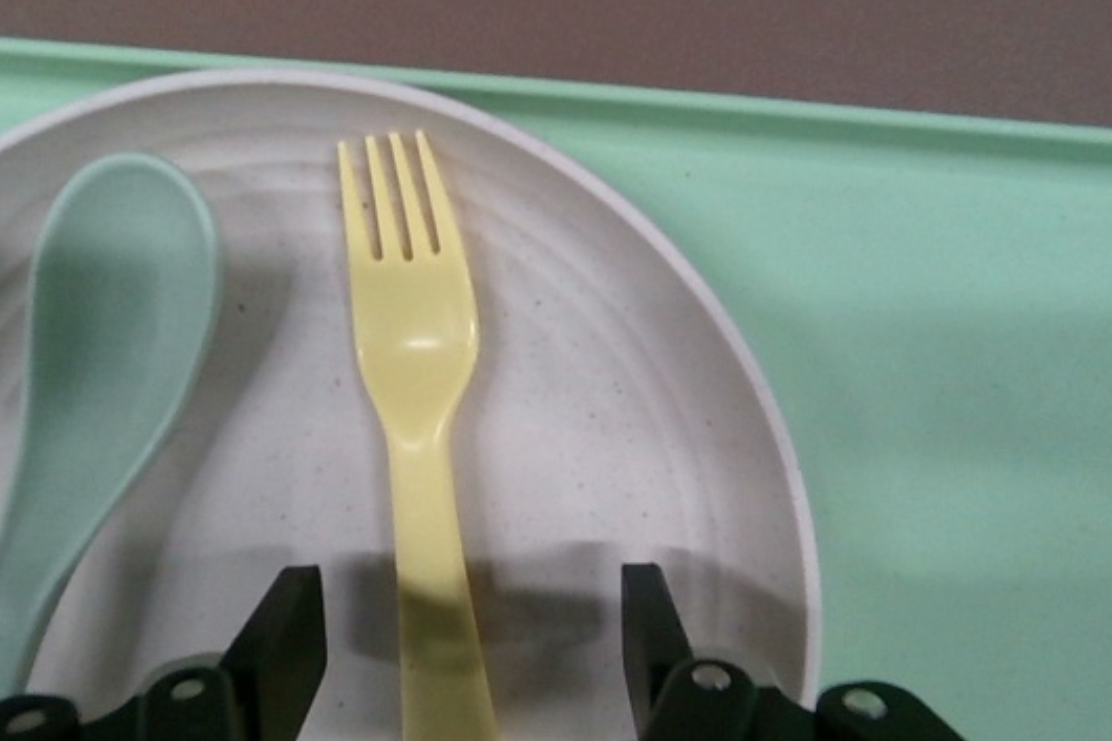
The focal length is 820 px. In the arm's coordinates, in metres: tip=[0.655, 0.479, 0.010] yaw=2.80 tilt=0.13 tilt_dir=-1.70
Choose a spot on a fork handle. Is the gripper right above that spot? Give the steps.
Fork handle: at (439, 641)
Going straight down, the gripper lands at: (472, 601)
Offset right in the image ≈ -0.006 m
Offset up in the image ≈ -0.005 m
Image right, in the arm's axes = (cos(yaw), sin(yaw)) = (cos(2.80), sin(2.80)) = (-0.942, 0.335)
Image up, in the arm's axes = (-sin(yaw), cos(yaw)) = (-0.335, -0.942)
Move = offset right * image right + offset up * image up = -0.006 * (-0.942, 0.335) + (-0.005) * (-0.335, -0.942) = (0.007, 0.003) m
New position = tip + move = (0.655, 0.479) + (0.007, 0.003) = (0.662, 0.482) m
Distance to move = sqrt(0.007^2 + 0.003^2) = 0.008 m
Lined up (within 0.02 m)? 0.008 < 0.02, so yes
